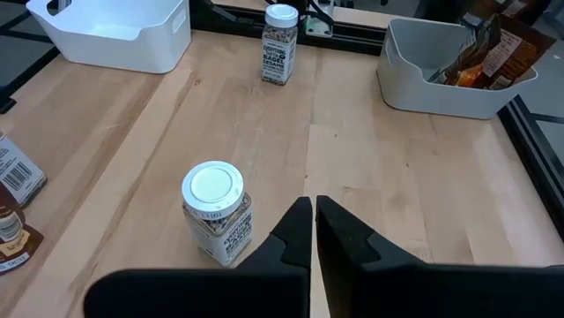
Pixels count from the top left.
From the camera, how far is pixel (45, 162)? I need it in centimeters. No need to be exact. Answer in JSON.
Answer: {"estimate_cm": 33}
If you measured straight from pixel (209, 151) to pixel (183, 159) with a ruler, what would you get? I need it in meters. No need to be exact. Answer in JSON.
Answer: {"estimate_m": 0.03}
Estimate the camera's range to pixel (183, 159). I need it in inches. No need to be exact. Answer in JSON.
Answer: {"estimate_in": 14}
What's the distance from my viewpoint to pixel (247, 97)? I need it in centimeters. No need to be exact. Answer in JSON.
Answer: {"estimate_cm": 43}
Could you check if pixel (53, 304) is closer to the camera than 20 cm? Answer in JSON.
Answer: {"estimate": false}
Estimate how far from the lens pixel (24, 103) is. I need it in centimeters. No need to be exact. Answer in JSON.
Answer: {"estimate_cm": 39}
